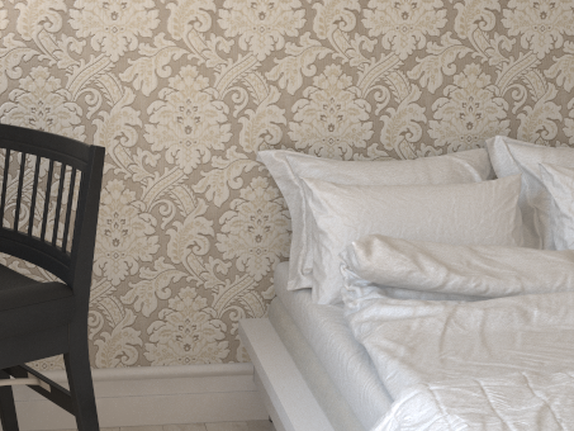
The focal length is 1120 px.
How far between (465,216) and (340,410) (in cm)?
62

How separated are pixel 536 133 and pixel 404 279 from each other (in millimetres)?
799

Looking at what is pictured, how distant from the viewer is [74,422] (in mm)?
2921

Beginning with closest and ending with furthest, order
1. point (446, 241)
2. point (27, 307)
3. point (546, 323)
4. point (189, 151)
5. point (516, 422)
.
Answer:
point (516, 422), point (27, 307), point (546, 323), point (446, 241), point (189, 151)

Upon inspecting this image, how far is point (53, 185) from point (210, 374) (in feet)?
2.13

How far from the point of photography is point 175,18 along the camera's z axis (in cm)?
275

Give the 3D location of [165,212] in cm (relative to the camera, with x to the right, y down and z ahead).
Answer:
(-31, -1, 286)

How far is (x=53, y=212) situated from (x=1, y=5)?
53 centimetres

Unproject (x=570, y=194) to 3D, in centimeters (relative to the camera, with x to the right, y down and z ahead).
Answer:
(68, -5, 275)

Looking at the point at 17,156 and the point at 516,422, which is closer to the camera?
the point at 516,422

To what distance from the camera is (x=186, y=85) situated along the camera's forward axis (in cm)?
279

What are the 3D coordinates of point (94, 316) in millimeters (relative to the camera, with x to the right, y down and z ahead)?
(-497, 260, 2882)

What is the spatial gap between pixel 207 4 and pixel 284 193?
52 centimetres

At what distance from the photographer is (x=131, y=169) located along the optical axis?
111 inches

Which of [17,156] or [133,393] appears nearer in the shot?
[17,156]

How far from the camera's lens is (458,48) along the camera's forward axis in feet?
9.56

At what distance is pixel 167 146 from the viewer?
111 inches

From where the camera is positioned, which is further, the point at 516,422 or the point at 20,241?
the point at 20,241

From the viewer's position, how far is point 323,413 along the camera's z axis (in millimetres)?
2390

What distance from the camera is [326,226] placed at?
2.62 m

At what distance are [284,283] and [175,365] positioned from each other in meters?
0.38

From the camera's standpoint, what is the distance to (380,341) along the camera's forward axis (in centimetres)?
222

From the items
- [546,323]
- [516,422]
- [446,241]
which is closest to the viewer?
[516,422]
